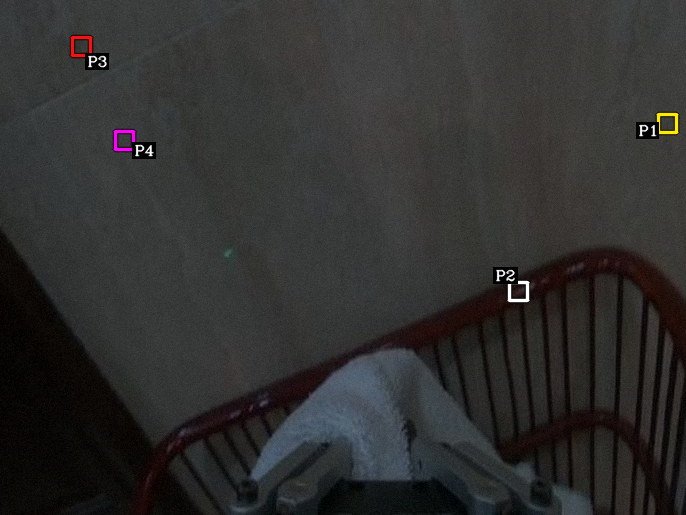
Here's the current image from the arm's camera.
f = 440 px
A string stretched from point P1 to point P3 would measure 37.5 centimetres.
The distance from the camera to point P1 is 29.6 centimetres.
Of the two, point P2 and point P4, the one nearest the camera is point P4.
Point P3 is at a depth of 25.8 centimetres.
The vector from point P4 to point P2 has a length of 28.2 centimetres.
